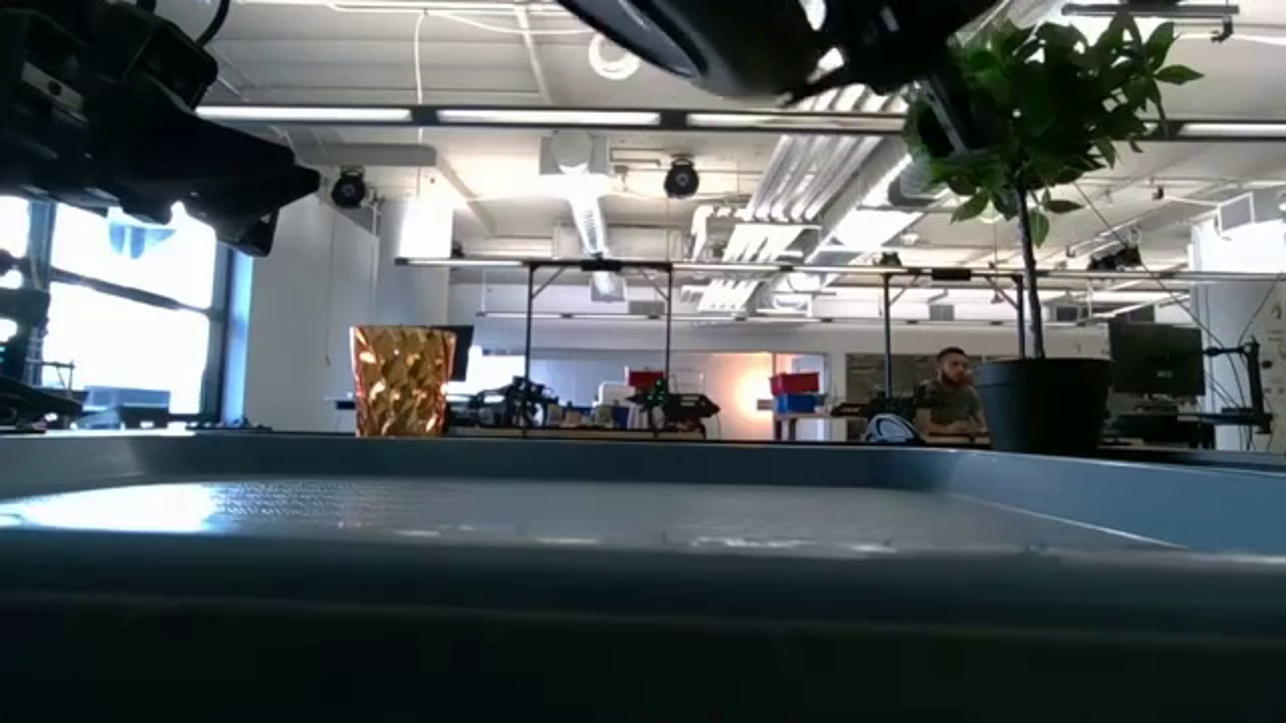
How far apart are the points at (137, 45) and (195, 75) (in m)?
0.04
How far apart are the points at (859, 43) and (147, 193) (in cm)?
42.5
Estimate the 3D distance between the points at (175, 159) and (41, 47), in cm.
6.6
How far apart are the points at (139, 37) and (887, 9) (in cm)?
41.0
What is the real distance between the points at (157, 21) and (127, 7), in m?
0.01
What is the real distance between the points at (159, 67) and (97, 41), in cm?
2.8
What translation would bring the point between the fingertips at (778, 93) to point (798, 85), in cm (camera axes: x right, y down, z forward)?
0.9, -0.1, -0.7
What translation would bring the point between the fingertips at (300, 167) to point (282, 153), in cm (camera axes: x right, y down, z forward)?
-0.2, -0.3, -1.5
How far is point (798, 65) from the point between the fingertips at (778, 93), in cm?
1.8
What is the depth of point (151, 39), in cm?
36.4
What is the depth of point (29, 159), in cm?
29.9
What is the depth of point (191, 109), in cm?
41.2
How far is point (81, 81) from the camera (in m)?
0.35
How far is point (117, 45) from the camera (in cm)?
35.4
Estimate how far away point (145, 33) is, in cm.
35.9
